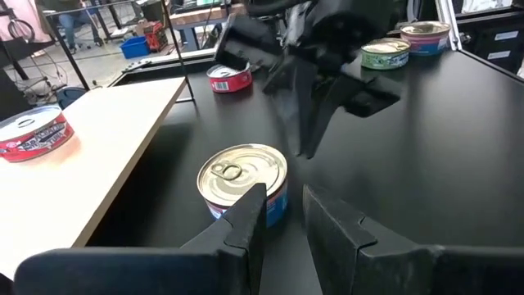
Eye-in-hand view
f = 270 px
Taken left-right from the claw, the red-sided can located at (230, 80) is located 7.4 centimetres left.
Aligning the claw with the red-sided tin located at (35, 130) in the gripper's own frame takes 29.5 centimetres left and 3.3 centimetres down.
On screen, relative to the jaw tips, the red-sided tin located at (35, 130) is higher.
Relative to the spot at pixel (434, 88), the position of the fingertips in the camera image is lower.
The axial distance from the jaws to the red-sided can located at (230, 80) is 41.9 centimetres.
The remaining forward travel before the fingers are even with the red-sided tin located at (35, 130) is 21.9 centimetres.
